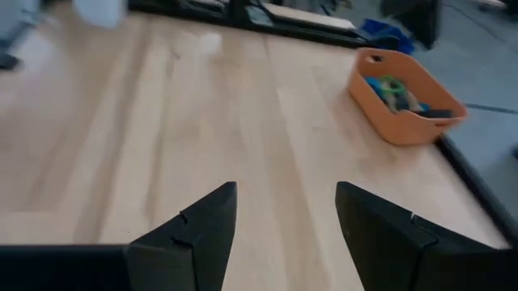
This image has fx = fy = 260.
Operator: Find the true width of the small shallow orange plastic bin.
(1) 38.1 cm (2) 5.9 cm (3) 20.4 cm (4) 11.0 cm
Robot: 3
